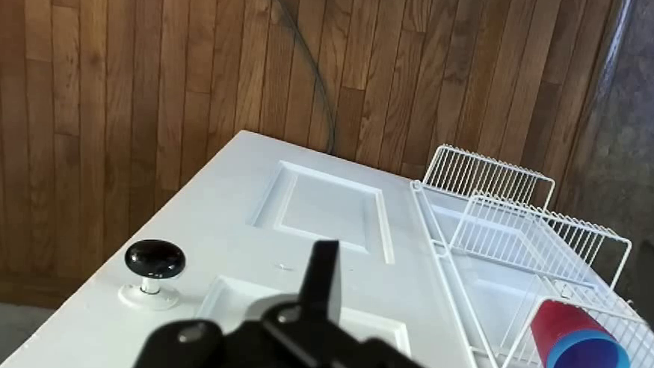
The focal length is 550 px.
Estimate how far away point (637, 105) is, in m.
1.288
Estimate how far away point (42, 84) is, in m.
1.208
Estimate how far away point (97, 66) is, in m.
1.203
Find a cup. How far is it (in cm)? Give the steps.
Location: (580, 351)
Edge pixels: (535, 341), (614, 339)
Size in pixels = √((614 − 535)² + (341 − 339)²) = 79 px
True size ≈ 8.0 cm
Depth = focal length × true size ÷ size in pixels = 550 × 8.0 ÷ 79 = 55.7 cm
